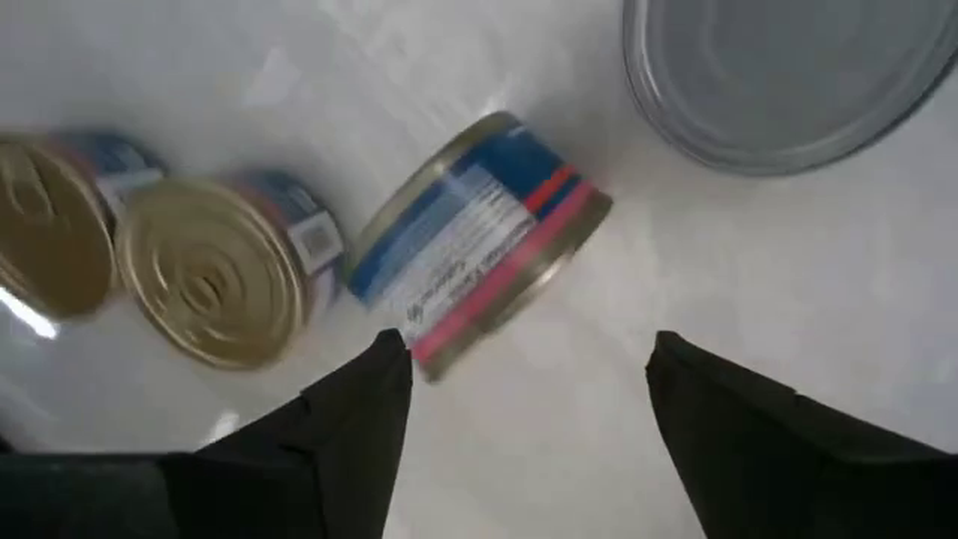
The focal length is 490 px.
- If the camera image were accidentally flipped horizontally once, which side of the gripper would the gold lid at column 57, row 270 be on, right or left?
A) left
B) right
- B
- Would turning the camera right reduce the error in centring the gold lid?
A) yes
B) no
- B
